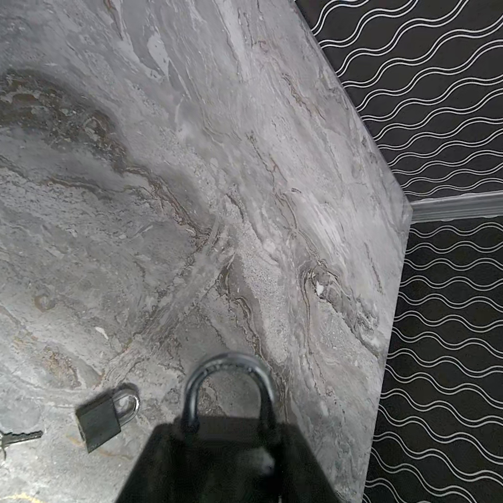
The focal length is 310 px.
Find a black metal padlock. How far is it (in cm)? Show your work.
Pixel: (226, 488)
Endpoints: (172, 442), (279, 443)
Size in the image = sqrt((279 - 172)**2 + (443 - 442)**2) = 107 px
Real size ~ 2.8 cm
Distance from the camera = focal length * real size / size in the image = 310 * 2.8 / 107 = 8.1 cm
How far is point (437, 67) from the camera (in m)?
0.49
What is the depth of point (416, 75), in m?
0.51
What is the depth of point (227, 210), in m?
0.36
